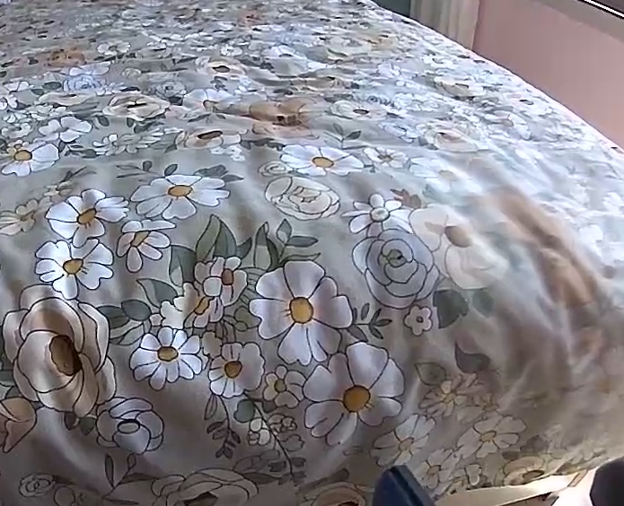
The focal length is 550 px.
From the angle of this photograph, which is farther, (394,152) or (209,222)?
(394,152)

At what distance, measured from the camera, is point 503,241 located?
0.471m

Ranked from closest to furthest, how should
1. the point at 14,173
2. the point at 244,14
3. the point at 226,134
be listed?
1. the point at 14,173
2. the point at 226,134
3. the point at 244,14

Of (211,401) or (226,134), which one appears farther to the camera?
(226,134)

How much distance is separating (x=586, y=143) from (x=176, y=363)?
2.223ft

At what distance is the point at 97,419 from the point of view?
352mm

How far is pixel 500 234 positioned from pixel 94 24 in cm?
110.9

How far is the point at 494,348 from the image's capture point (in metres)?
0.423

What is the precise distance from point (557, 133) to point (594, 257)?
32.7 centimetres

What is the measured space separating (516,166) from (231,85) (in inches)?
15.88

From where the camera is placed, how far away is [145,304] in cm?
37.1

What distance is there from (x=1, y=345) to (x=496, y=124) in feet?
2.261

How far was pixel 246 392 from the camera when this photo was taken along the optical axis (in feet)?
1.245

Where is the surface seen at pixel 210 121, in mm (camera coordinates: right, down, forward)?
(-115, -158, 638)

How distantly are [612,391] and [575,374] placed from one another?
2.88 inches

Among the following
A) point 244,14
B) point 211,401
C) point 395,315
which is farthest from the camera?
point 244,14

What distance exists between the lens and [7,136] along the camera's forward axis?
0.576m

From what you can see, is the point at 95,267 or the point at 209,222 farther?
the point at 209,222

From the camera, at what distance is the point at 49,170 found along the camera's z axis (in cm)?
51.4

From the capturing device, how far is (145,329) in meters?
0.366

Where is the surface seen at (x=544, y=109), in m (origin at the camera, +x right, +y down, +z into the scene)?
(0.386, -0.236, 0.820)

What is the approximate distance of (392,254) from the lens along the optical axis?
0.428 m

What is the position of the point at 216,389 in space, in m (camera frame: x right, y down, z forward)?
(-0.065, 0.095, 0.372)
